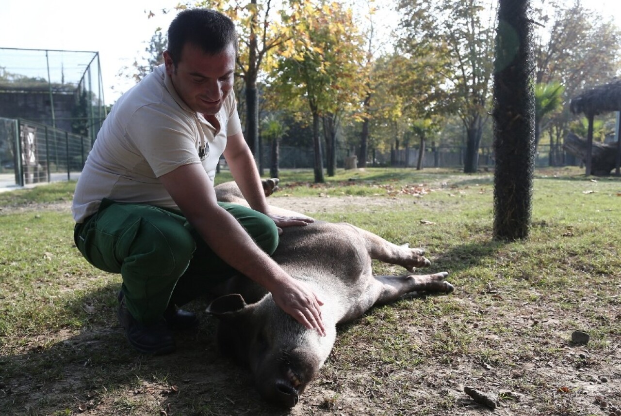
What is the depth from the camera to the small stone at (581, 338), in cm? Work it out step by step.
Edge pixels: (571, 337), (589, 337)
Real size across the view ≈ 10.6 cm
Apparent size = 589 − 571 = 18 px
Focal length ≈ 520 px
Depth = focal length × real size ÷ apparent size = 520 × 10.6 ÷ 18 = 306.2 cm
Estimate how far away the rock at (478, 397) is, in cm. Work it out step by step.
Edge pixels: (463, 388), (497, 404)
Real size across the view ≈ 16.6 cm
Apparent size = √((497 − 463)² + (404 − 388)²) = 38 px
Depth = focal length × real size ÷ apparent size = 520 × 16.6 ÷ 38 = 227.2 cm
